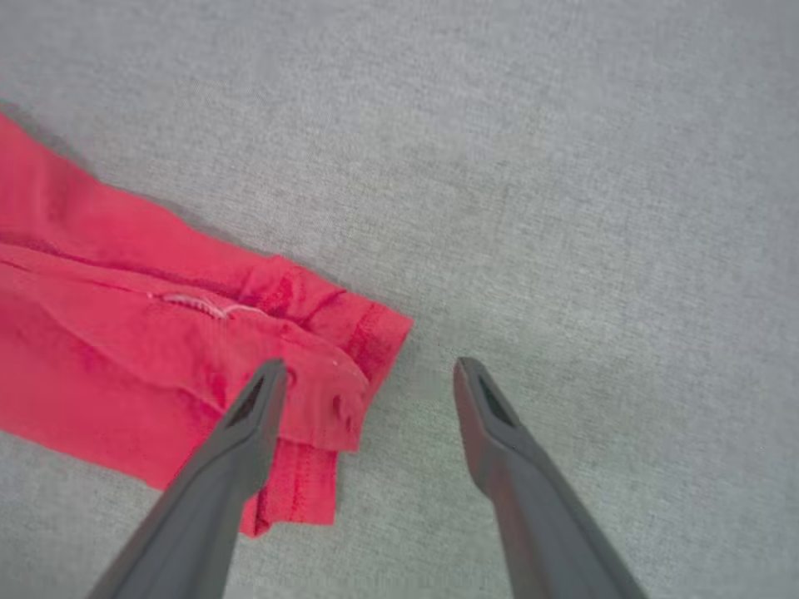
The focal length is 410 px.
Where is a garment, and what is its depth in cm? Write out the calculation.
Position in the image: (36, 304)
Edge pixels: (19, 435), (117, 188)
Size in pixels = √((117 - 19)² + (435 - 188)²) = 266 px
True size ≈ 11.1 cm
Distance from the camera = focal length · true size / size in pixels = 410 · 11.1 / 266 = 17.1 cm
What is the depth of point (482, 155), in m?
0.19
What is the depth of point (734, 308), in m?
0.18
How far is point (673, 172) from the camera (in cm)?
18.7
